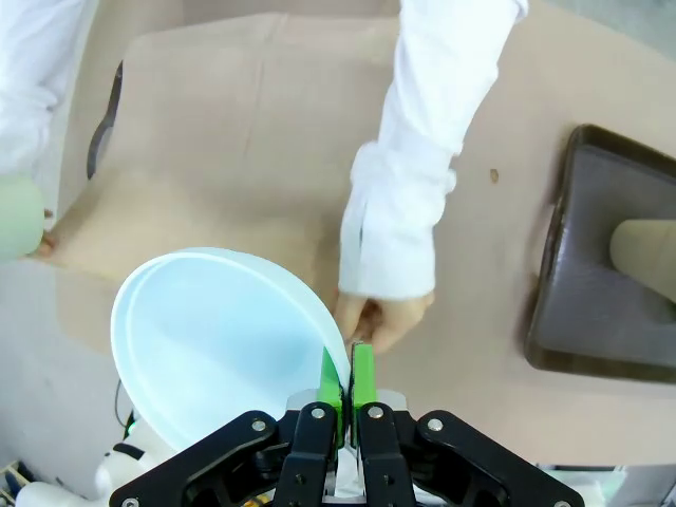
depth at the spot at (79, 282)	50 cm.
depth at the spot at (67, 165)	47 cm.
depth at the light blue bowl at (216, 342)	17 cm.
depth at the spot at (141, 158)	44 cm.
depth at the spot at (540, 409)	43 cm.
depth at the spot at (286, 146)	41 cm.
